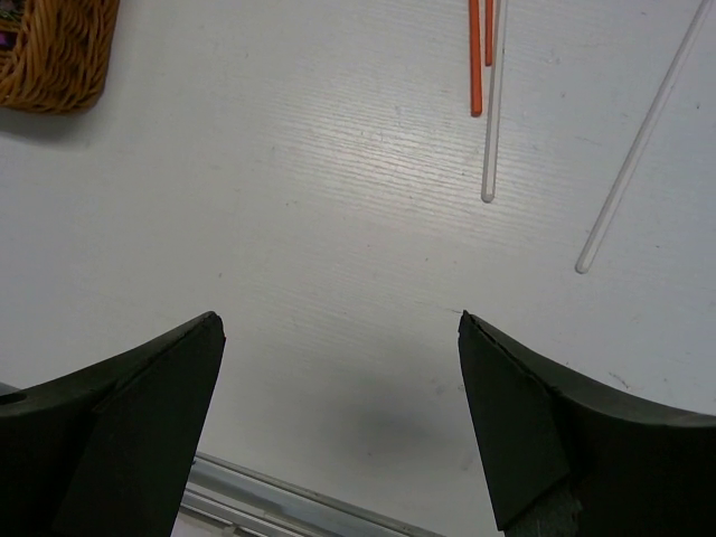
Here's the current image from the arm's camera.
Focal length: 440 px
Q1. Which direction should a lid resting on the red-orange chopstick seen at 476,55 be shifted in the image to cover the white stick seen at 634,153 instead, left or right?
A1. right

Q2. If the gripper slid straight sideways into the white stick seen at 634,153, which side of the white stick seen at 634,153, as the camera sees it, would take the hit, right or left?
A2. left

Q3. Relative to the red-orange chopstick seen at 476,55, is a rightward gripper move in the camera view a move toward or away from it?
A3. toward

